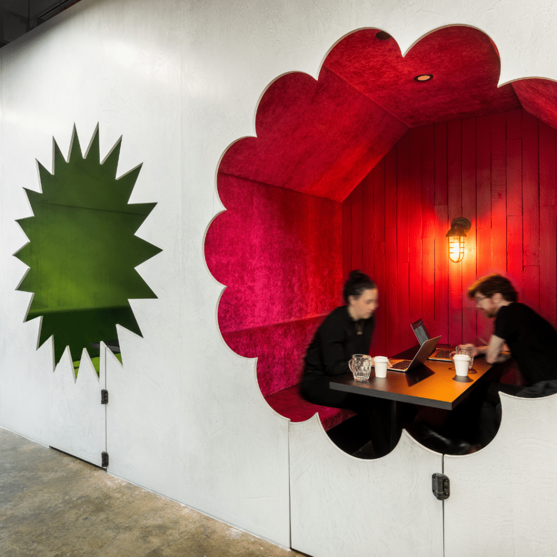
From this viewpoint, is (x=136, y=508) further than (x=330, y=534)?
Yes

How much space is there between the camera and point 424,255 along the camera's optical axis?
4105 mm

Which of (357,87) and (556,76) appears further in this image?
(357,87)

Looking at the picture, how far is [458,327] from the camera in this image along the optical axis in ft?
12.9

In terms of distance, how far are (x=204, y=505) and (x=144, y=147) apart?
2.34m

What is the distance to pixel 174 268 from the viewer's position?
286 centimetres

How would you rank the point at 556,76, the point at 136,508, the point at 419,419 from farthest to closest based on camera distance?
the point at 419,419, the point at 136,508, the point at 556,76

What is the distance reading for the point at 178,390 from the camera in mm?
2846

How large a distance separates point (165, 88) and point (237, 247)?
1189 millimetres

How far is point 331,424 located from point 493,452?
1726 millimetres

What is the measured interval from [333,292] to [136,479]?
2.44 meters

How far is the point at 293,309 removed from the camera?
3979 millimetres

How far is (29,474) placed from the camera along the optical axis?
3305 mm

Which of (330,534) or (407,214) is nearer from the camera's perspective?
(330,534)

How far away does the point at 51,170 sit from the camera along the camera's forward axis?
3.77 m

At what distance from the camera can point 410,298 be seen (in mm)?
4172

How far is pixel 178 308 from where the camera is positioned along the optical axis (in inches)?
112

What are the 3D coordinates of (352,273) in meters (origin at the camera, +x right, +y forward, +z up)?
(0.48, 2.92, 0.03)

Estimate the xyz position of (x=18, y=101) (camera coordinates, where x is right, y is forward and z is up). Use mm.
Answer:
(-2384, 4105, 1625)

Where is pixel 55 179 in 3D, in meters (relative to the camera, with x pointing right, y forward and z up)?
(-1.85, 3.72, 0.83)

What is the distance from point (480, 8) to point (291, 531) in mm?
2575

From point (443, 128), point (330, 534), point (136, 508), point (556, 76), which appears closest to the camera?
point (556, 76)

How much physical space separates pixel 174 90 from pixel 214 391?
1912 mm
